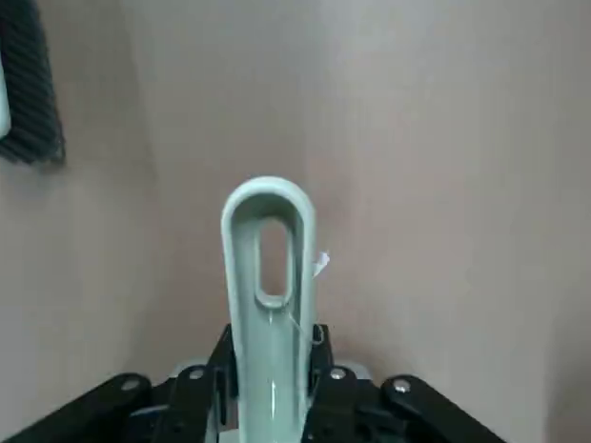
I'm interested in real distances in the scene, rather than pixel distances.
Euclidean distance point (31, 321) to point (512, 321) ... 0.35 m
Euclidean distance point (221, 356) to point (353, 359) ... 0.16 m
Euclidean distance point (233, 359) to point (513, 84) ... 0.25 m
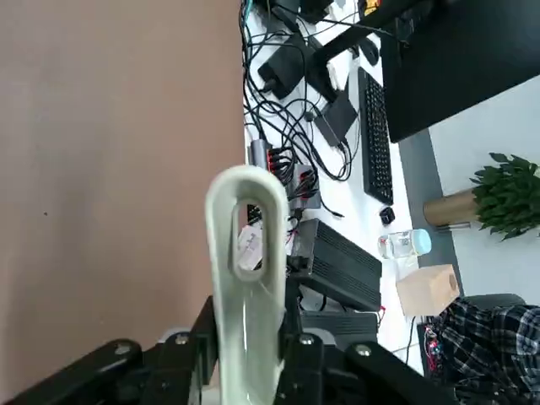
Euclidean distance point (132, 285) to point (39, 29) ... 0.34 m
Euclidean distance point (231, 239) to point (310, 142) ... 0.65 m
Euclidean distance point (512, 267) to point (24, 109) ... 3.40 m
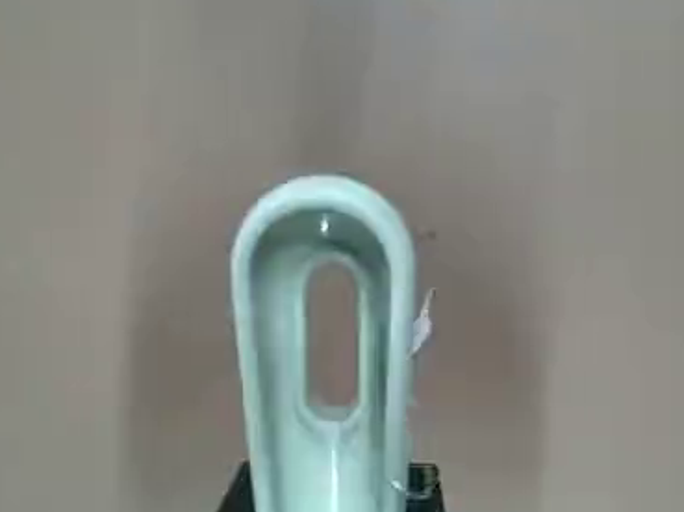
Euclidean distance point (432, 373) to point (594, 331) ... 0.10 m
Euclidean distance point (342, 503) to point (390, 130) ... 0.30 m
Euclidean distance point (586, 236) to point (495, 234) ... 0.05 m
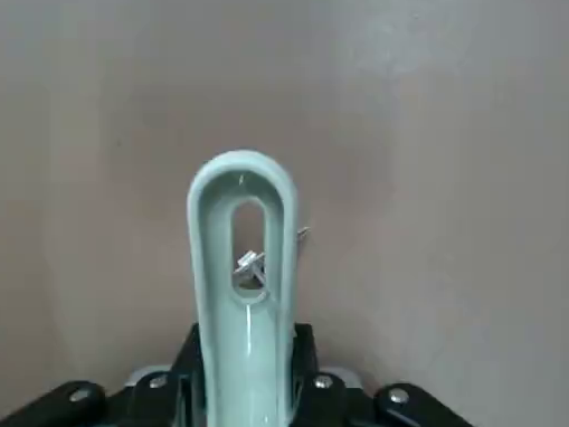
Euclidean distance point (455, 405) to point (312, 410) ... 0.14 m
Euclidean distance point (89, 223) to point (452, 9) ... 0.20 m
Euclidean distance point (215, 44) to point (486, 25) ... 0.12 m
